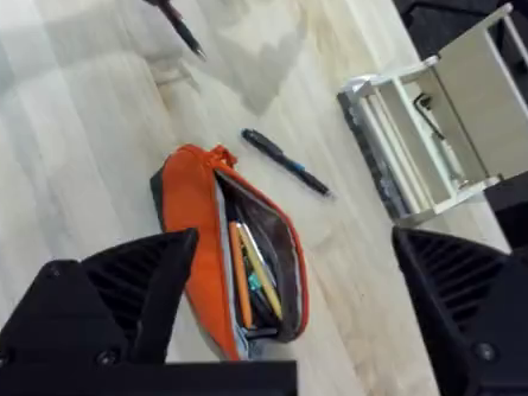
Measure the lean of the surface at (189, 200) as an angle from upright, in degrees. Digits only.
32
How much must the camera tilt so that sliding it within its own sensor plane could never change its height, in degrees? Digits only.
24
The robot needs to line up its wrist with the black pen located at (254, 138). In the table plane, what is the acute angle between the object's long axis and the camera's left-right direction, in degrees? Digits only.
32
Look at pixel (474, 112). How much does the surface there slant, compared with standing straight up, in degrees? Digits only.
12
